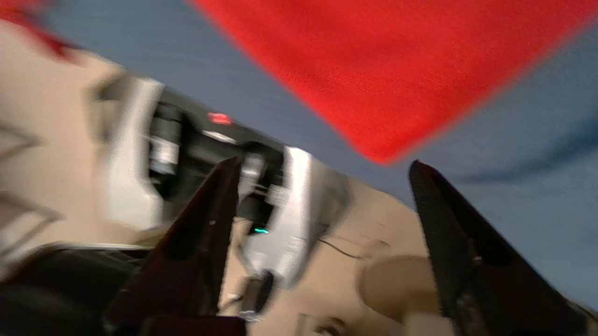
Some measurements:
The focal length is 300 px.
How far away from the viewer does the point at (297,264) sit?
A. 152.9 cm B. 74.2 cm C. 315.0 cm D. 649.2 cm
B
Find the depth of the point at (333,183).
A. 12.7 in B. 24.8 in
B
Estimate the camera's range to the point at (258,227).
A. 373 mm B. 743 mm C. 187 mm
B
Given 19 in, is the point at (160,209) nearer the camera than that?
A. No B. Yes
A
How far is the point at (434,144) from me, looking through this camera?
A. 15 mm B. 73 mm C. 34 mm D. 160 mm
D
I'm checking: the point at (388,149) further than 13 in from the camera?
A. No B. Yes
A
